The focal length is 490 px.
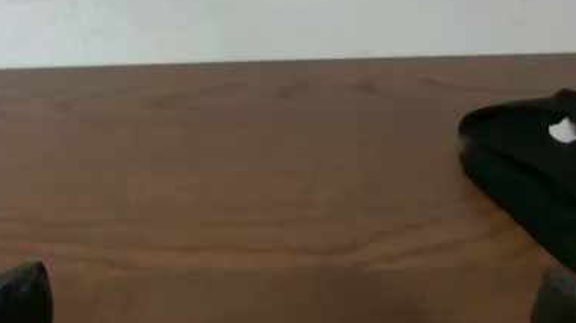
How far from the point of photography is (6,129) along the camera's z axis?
48.6 cm

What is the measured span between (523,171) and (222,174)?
232 mm

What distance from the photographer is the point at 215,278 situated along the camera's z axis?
1.054 ft

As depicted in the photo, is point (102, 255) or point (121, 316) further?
point (102, 255)

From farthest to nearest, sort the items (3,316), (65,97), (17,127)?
1. (65,97)
2. (17,127)
3. (3,316)

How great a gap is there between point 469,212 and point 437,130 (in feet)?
0.376

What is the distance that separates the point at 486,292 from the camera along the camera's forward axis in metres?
0.305

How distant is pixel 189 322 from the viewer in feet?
0.969

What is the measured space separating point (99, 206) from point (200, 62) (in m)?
0.271

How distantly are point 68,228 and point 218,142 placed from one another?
14.7 centimetres

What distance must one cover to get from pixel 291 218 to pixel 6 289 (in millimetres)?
287

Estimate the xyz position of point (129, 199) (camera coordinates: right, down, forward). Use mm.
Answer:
(-124, 30, 389)

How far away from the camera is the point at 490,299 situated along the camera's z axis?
0.301 meters

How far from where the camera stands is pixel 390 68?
1.869 feet

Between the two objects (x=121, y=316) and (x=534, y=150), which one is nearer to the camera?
(x=121, y=316)

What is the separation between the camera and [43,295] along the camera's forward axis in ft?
0.316

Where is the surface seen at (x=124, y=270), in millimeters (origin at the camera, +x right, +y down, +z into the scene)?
(-108, 72, 330)

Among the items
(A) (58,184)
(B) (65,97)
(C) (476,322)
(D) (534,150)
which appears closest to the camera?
(C) (476,322)

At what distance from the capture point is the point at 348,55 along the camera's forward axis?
59.4cm

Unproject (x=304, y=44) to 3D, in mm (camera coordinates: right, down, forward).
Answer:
(20, -143, 587)

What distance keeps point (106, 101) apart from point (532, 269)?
0.430 metres

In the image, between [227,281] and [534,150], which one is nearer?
[227,281]

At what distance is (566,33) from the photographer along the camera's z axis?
57.5 cm
